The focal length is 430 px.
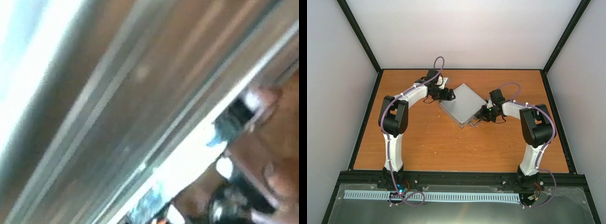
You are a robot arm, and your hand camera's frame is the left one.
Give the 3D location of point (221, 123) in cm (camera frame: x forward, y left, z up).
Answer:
(5.9, -1.0, -0.2)

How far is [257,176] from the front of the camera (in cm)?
5.8

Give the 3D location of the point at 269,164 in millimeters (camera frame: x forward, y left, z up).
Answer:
(59, -17, -7)

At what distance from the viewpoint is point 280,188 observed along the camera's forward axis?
0.190ft

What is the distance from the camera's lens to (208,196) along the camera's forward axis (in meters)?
0.063

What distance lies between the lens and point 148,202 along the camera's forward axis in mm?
70

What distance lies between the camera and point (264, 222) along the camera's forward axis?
6.1 cm

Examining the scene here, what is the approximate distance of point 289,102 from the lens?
0.081 metres

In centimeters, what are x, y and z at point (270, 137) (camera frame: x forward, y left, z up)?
(8.6, -2.5, -0.5)

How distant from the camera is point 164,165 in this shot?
0.218 ft

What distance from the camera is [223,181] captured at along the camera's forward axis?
6.1 cm

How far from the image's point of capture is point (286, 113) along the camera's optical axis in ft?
0.268
